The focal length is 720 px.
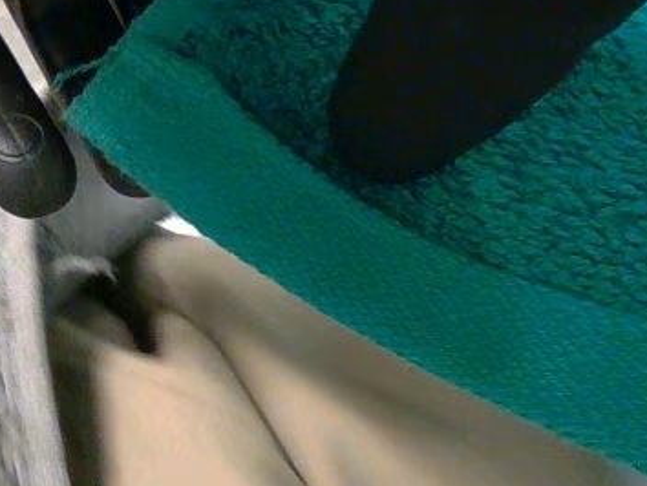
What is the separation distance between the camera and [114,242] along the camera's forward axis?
18.5 cm

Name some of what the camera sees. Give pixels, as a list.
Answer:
- green towel (587, 200)

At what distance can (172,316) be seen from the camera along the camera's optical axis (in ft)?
0.576

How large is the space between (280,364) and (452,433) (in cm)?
3.6

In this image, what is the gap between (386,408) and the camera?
14.4cm

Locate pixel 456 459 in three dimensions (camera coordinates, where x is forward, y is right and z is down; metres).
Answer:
(0.141, 0.024, 0.040)

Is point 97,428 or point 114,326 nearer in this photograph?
point 97,428

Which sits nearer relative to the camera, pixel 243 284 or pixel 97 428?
pixel 97 428

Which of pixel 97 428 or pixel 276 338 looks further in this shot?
pixel 276 338

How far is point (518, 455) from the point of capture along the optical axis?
0.145 metres

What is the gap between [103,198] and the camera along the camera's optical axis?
0.177m

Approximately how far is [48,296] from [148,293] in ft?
0.157

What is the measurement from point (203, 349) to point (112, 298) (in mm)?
45

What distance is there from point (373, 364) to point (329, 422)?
0.018 m

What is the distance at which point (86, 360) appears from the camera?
0.465ft

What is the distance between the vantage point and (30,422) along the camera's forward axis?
118mm

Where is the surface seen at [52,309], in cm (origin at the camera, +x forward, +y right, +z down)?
(14.8, -5.8, 1.4)

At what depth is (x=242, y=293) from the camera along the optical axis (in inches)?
6.85
